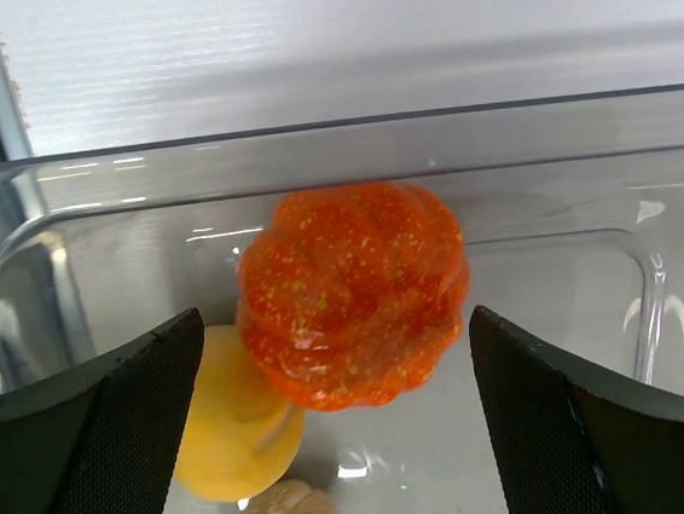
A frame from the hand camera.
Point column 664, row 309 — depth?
8.1 inches.
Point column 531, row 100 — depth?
7.1 inches.
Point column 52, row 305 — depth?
7.8 inches.
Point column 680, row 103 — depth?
7.1 inches.
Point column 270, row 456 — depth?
6.3 inches.
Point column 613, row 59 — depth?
6.9 inches.
